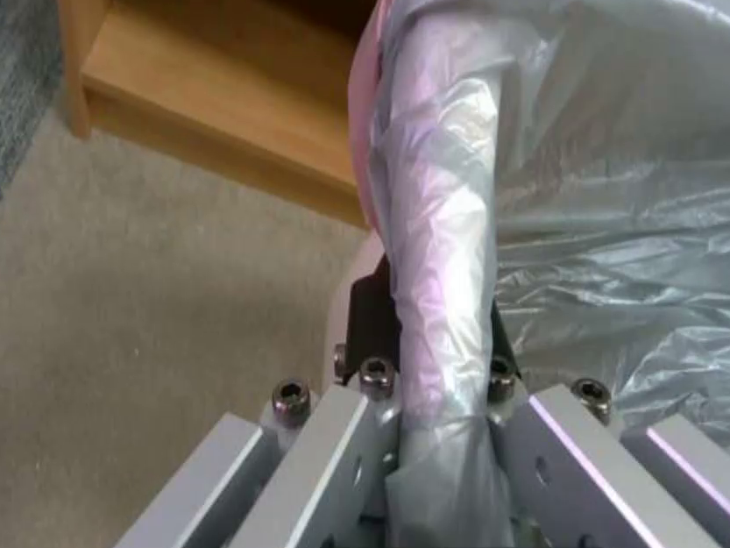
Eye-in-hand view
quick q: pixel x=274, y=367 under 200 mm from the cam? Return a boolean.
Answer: False
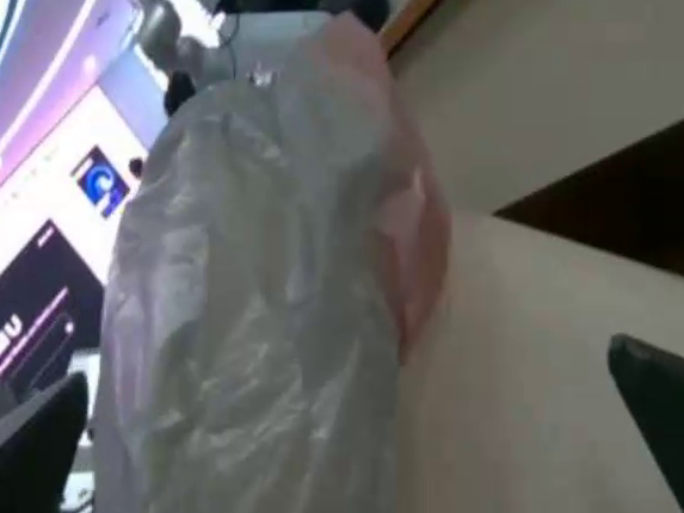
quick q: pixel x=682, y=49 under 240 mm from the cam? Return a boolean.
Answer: False
